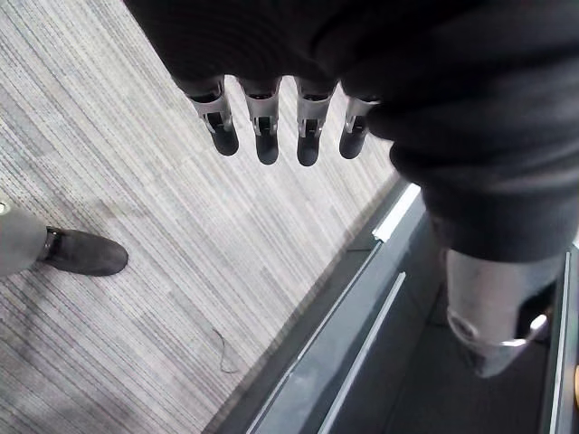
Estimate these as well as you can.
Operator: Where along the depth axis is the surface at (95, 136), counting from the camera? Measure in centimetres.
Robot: 50.1cm
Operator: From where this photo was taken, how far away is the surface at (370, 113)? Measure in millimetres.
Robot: 74mm
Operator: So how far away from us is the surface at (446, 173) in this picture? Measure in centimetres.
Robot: 6.2cm
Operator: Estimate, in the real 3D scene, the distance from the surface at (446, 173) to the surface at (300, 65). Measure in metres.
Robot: 0.054m
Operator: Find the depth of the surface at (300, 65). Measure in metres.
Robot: 0.084m
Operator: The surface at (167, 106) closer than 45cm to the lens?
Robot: no
